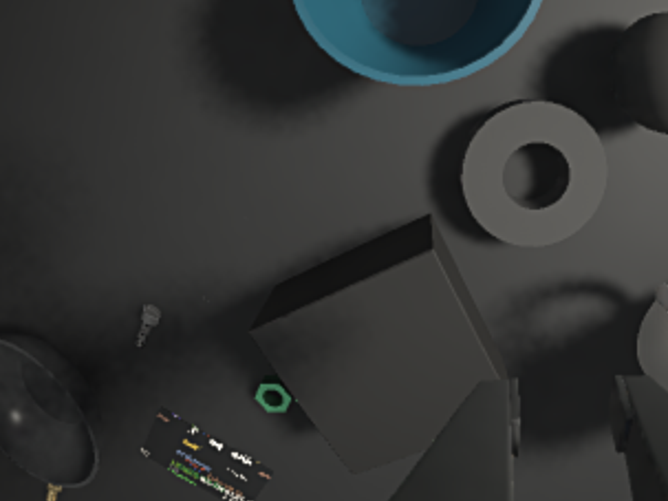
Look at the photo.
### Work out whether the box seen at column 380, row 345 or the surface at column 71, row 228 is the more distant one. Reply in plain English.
The surface at column 71, row 228, it's more distant.

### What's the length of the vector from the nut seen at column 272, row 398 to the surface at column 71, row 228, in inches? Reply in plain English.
roughly 6.2 inches

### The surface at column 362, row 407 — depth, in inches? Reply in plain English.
Looks like 9.4 inches.

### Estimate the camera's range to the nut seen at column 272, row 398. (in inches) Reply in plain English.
About 12.0 inches.

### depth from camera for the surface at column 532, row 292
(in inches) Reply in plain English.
Maybe 10.3 inches.

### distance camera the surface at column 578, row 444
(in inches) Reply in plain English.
That's 11.5 inches.

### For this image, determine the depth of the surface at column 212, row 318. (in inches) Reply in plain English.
Its depth is about 11.6 inches.

